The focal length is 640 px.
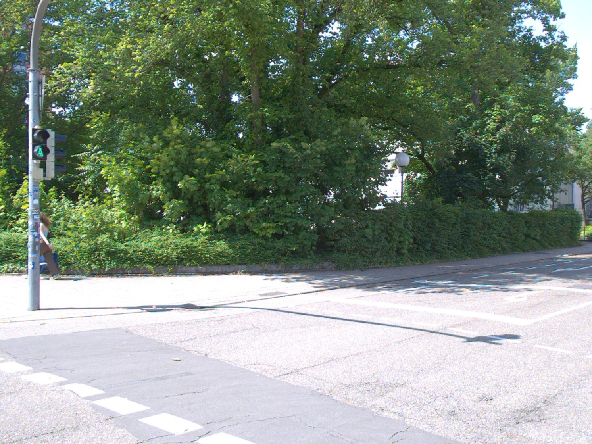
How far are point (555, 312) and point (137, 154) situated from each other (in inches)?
502

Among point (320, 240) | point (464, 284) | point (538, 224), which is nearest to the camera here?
point (464, 284)

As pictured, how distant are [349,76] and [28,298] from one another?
12880mm

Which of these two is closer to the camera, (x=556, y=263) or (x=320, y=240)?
(x=320, y=240)

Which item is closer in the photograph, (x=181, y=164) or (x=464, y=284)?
(x=464, y=284)

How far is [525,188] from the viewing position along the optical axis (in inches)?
1223

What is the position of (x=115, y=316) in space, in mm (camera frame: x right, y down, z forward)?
(-3087, 1549, 11031)

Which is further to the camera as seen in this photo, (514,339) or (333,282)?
(333,282)

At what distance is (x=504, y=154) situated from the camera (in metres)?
28.9

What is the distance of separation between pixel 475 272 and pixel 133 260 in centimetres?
1022

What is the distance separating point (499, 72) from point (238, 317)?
14.1 metres

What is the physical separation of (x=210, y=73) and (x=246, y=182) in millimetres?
3840

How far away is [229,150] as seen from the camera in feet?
64.0

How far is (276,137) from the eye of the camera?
20388mm

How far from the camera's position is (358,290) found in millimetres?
14735

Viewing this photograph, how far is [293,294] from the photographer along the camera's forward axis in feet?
47.8

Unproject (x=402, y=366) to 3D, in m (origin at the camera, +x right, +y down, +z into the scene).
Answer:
(1.14, 1.48, 6.85)

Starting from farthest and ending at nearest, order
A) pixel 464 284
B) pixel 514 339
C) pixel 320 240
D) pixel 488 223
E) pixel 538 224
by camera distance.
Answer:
pixel 538 224 → pixel 488 223 → pixel 320 240 → pixel 464 284 → pixel 514 339

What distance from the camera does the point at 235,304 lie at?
12.9 meters

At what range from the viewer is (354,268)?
20.1 m

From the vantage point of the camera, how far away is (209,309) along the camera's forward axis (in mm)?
12161

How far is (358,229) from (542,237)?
16.1 meters

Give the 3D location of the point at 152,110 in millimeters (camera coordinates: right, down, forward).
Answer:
(-5163, -3856, 23210)
